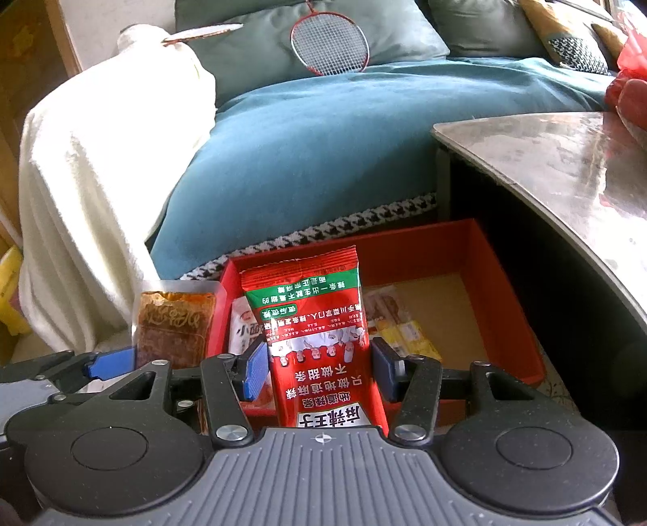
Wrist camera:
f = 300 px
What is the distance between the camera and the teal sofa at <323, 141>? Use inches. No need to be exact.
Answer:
12 in
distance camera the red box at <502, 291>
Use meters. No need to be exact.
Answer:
0.23 m
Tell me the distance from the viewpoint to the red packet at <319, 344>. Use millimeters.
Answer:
129 mm
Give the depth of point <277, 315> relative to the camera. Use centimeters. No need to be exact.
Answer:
13 cm
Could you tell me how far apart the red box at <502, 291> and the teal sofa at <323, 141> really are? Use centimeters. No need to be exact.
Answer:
24 cm
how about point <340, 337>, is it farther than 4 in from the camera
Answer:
yes
